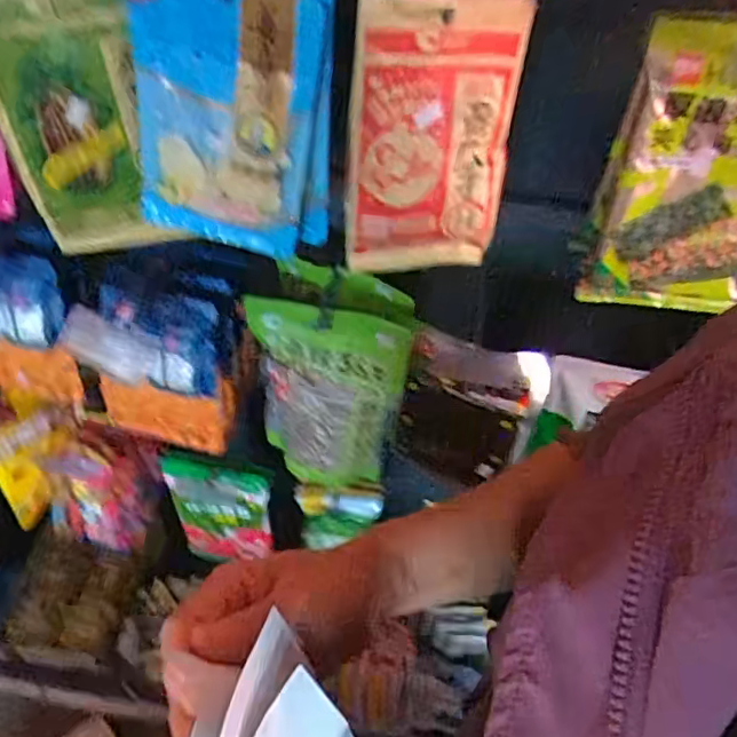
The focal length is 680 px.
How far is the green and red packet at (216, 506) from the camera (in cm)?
97.2
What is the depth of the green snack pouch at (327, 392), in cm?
77.5
